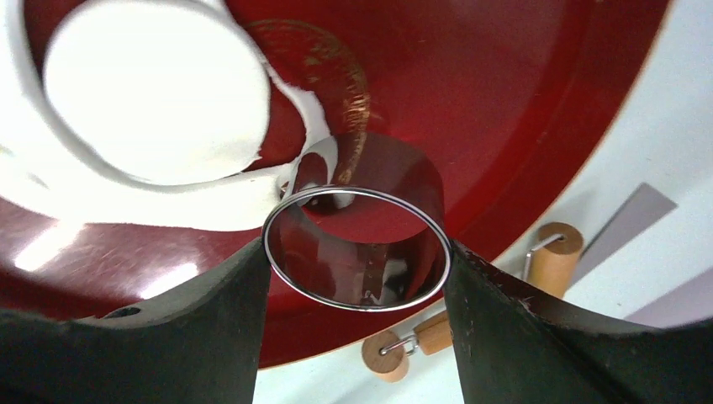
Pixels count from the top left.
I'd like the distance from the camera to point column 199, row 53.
About 0.111 meters.
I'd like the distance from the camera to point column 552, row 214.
About 0.258 meters.
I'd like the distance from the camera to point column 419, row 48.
About 0.139 meters.
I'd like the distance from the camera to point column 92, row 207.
About 0.133 meters.
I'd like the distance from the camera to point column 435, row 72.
About 0.148 meters.
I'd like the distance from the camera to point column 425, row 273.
About 0.148 meters.
